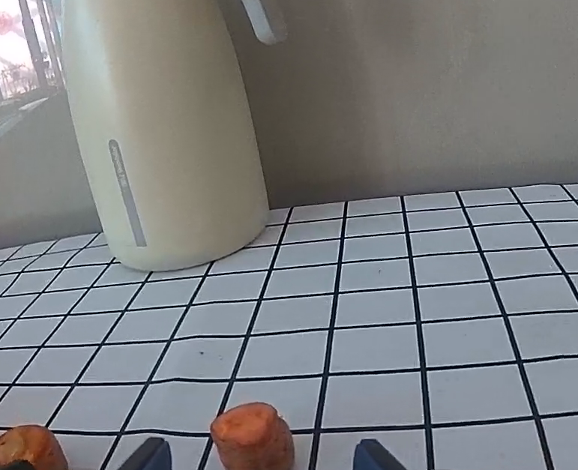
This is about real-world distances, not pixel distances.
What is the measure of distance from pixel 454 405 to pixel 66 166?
451 mm

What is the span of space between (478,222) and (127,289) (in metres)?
0.258

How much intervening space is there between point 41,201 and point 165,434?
0.396 m

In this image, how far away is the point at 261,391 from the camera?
25.9cm

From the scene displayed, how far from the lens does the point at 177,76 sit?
36.0 centimetres

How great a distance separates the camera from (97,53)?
353 millimetres

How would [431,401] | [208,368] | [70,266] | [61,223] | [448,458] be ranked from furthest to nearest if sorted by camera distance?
[61,223] > [70,266] > [208,368] > [431,401] > [448,458]

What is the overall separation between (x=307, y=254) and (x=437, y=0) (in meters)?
0.241

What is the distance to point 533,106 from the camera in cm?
44.5

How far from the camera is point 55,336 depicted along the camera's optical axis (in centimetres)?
34.2

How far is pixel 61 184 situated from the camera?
0.541 m

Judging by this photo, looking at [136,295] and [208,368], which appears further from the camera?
[136,295]

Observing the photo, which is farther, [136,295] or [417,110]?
[417,110]

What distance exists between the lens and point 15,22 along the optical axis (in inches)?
18.98

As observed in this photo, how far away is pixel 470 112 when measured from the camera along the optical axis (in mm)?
457

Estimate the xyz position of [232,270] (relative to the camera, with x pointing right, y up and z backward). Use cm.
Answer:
(-3.9, -2.5, -38.5)

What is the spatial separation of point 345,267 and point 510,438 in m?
0.181

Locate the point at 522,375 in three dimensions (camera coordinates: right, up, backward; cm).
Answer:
(10.8, -6.1, -23.6)

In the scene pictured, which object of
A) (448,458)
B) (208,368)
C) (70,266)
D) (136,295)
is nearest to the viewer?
(448,458)

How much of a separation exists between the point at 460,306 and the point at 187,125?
21.1cm

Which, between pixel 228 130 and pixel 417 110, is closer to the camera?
pixel 228 130

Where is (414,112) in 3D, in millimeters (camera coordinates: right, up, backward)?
(107, 106, -466)

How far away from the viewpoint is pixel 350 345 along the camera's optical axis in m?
0.281
